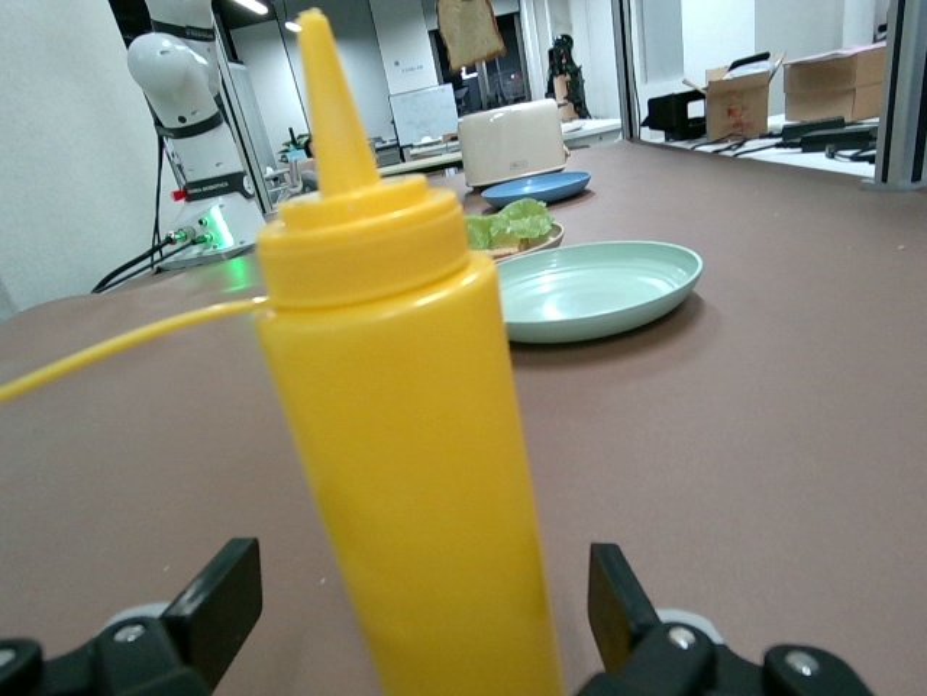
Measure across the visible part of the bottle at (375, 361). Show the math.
Actual size ≈ 4.2 cm
Endpoints: (275, 379), (506, 340)
Size in the image = sqrt((506 - 275)^2 + (379 - 340)^2) = 234 px
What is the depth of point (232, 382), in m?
0.46
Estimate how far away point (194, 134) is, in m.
1.04
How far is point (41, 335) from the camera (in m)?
0.74
